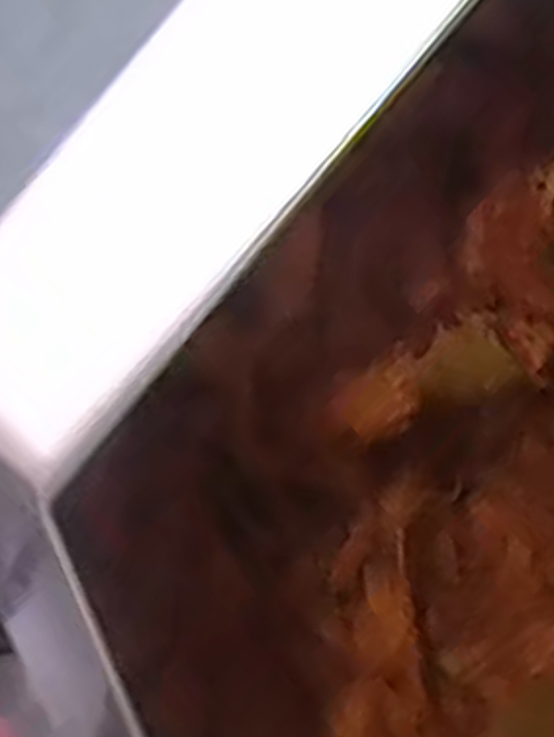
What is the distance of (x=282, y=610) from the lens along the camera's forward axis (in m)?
0.627

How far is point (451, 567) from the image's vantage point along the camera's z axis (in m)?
0.676

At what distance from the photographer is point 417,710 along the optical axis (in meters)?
0.627

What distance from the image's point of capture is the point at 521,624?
698 mm

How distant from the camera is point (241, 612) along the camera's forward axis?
1.999 feet

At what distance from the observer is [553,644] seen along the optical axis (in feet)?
2.312

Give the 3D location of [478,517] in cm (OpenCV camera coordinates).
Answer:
(11.7, 8.6, 68.2)

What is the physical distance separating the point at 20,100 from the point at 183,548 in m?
0.562

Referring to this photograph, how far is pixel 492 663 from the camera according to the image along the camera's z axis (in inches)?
27.25

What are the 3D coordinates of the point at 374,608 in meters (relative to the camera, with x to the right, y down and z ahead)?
(0.051, 0.126, 0.613)

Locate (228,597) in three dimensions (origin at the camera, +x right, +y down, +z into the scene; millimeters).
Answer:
(-25, 117, 603)

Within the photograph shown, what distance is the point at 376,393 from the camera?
0.469 metres

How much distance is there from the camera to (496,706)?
691mm
